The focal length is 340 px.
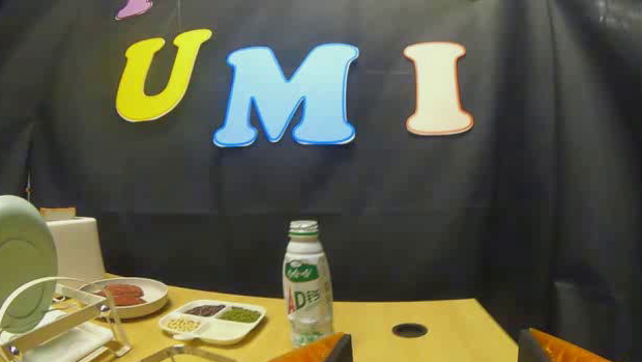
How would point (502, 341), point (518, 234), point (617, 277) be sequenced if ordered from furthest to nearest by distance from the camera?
point (518, 234), point (617, 277), point (502, 341)

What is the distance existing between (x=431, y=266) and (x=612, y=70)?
2.236 feet

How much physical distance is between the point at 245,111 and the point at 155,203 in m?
0.362

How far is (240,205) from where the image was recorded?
2.667 ft

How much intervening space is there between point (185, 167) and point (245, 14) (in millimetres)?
534

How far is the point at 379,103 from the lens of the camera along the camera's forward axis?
0.819 meters

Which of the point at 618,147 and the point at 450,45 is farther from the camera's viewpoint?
the point at 450,45

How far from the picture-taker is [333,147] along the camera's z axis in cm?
81.1

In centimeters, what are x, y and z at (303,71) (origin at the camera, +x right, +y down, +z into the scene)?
(-6.3, -32.5, 85.5)

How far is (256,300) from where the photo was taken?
0.638 meters

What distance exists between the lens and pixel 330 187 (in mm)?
796

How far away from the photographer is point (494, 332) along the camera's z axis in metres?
0.355

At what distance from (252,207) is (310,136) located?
0.237 m

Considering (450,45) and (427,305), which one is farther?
(450,45)

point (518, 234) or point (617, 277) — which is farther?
point (518, 234)

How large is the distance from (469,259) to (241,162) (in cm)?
61.3

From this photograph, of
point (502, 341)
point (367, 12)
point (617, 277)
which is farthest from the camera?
point (367, 12)

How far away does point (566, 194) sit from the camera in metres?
0.623

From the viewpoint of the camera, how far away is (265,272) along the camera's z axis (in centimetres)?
77.9

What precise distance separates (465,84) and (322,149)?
0.417 meters

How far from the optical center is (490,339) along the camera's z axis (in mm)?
336

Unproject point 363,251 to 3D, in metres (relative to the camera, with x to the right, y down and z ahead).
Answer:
(0.094, 0.184, 0.758)

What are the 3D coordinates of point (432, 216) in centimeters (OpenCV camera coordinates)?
(25.5, 9.3, 74.9)
